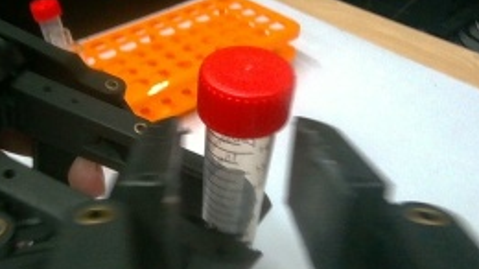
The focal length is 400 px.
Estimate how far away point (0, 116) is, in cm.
13.4
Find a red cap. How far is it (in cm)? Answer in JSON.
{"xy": [255, 107], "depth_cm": 8.7}
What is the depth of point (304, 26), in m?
0.489
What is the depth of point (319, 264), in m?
0.088
